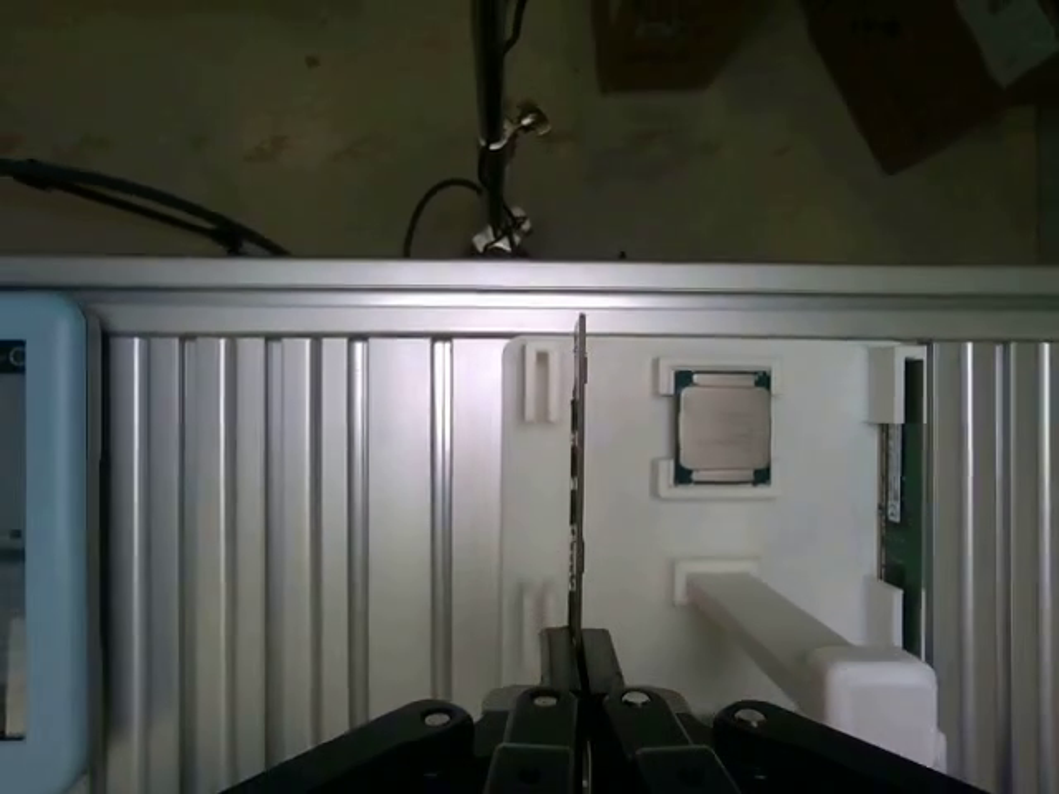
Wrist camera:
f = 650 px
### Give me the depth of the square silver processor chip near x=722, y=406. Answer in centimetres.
29 centimetres

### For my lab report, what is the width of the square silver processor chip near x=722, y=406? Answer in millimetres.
42 millimetres

